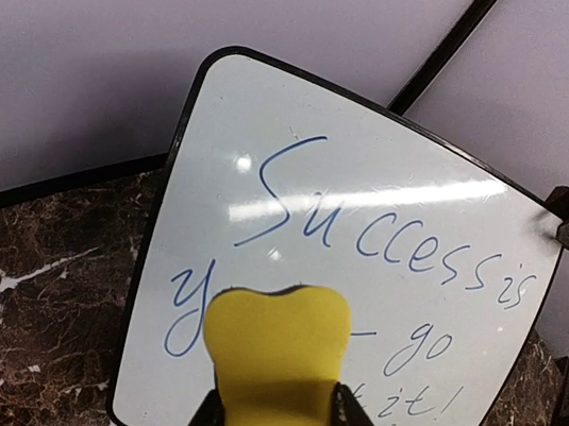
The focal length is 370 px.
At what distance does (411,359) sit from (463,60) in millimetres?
656

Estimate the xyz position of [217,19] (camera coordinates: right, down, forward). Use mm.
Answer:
(-67, -198, 334)

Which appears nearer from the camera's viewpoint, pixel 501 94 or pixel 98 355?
pixel 98 355

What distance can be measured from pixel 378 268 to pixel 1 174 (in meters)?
0.381

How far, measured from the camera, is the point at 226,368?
8.5cm

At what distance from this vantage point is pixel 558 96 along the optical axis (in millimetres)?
552

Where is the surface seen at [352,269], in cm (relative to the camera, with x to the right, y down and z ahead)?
(5.0, 4.1, 26.4)

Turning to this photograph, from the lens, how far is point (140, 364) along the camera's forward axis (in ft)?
0.757

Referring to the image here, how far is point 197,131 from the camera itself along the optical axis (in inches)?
8.62

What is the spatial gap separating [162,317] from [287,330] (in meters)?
0.169

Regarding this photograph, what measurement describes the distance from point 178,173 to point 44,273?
0.636ft

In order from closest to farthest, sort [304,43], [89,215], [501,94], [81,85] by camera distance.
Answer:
[81,85]
[89,215]
[304,43]
[501,94]

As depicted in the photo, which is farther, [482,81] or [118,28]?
[482,81]

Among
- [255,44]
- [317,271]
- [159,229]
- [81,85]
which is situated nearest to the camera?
[159,229]

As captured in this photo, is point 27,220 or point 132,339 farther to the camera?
point 27,220

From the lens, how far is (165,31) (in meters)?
0.309

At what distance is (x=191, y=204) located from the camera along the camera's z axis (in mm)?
224

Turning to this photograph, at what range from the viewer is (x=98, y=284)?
12.34 inches

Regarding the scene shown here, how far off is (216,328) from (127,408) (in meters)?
0.214

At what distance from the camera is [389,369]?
291 millimetres

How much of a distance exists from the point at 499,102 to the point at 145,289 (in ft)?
2.430

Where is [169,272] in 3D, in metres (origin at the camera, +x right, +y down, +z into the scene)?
(-0.074, 0.039, 0.227)

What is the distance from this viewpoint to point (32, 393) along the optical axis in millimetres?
227
